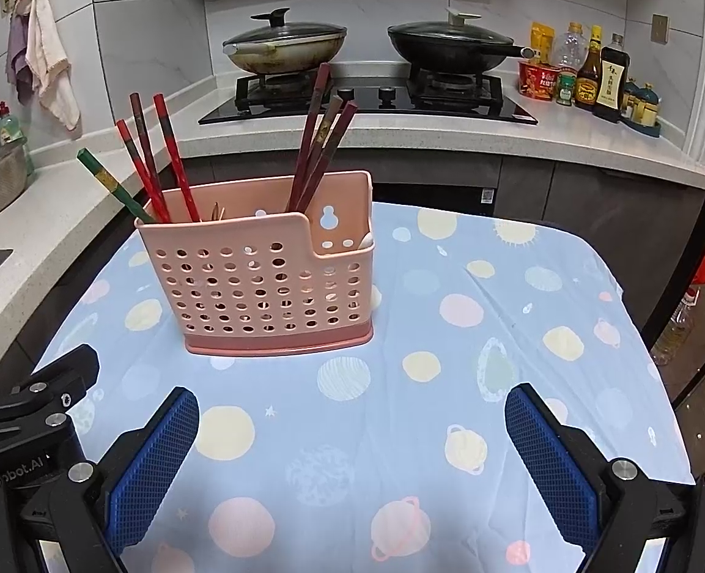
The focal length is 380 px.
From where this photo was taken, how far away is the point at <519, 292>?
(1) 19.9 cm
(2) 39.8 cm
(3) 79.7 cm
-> 2
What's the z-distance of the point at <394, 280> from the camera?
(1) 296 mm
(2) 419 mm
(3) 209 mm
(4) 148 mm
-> 2
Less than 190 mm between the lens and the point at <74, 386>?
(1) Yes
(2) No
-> 1
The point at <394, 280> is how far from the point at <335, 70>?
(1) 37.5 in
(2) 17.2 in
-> 1
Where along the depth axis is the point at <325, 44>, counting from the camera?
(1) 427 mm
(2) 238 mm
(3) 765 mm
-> 3
